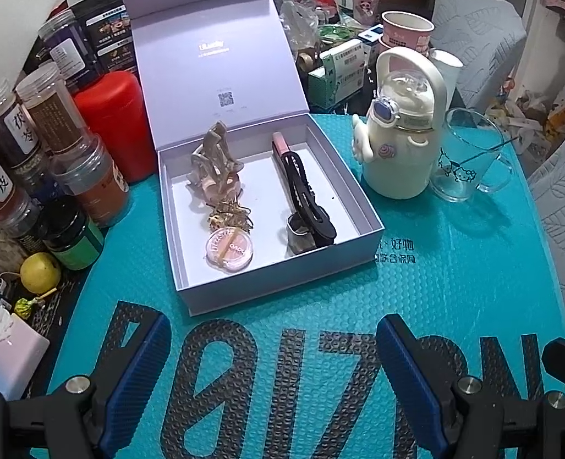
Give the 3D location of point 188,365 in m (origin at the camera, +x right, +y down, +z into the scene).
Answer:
(-0.096, 0.142, 0.321)

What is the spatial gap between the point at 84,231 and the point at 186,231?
0.13 metres

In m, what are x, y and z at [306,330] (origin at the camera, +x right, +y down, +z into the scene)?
(0.025, 0.105, 0.341)

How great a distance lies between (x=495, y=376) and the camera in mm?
291

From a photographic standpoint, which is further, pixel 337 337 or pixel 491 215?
pixel 491 215

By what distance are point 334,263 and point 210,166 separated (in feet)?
0.62

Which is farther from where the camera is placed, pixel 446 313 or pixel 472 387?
pixel 446 313

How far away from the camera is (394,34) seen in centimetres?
43.9

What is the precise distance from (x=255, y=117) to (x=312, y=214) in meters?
0.18

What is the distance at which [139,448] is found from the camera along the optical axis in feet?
0.87

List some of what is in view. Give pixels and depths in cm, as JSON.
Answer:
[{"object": "black hair clip", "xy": [305, 201], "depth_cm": 36.0}, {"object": "round pink compact", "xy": [229, 246], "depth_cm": 39.2}, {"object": "loop handle", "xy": [439, 88], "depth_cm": 29.3}]

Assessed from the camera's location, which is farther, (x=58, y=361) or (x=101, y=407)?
(x=58, y=361)

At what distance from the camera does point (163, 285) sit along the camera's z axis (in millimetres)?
377

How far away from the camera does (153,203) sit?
0.46m

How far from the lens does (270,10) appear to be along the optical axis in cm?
44.2

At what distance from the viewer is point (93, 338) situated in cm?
33.7

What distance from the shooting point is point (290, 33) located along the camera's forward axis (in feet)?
1.67

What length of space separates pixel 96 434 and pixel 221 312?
30.1 cm
